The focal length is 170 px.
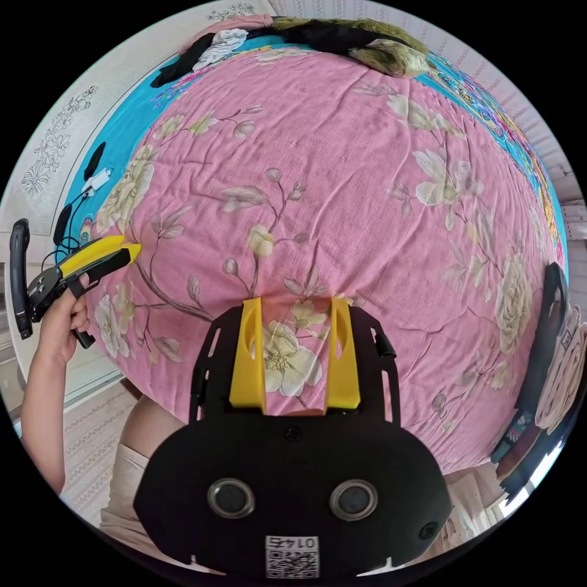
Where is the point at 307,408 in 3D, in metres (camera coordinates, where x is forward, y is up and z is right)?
(0.149, -0.107, 0.015)

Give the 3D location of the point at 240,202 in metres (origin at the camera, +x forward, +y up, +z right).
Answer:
(0.139, 0.089, -0.047)

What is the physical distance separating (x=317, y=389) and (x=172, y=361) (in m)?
0.159

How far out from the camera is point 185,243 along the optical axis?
0.478ft

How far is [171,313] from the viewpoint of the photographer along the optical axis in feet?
0.497

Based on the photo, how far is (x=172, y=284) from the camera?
0.490ft

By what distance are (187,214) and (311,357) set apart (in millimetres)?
183

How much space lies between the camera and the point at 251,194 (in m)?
0.137

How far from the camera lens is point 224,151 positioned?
0.135 meters

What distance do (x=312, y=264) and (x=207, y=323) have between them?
0.357 feet

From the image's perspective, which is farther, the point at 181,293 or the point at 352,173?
the point at 181,293

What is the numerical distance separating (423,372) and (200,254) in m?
0.251

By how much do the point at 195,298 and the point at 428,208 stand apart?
0.246 metres

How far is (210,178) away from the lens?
13.9 centimetres

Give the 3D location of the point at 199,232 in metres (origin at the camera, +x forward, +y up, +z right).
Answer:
(0.143, 0.064, -0.088)

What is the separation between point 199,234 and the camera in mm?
143

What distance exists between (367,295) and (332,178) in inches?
4.28

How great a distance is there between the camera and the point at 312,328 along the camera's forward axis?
14.2 centimetres

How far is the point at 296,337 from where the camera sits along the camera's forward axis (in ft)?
0.467
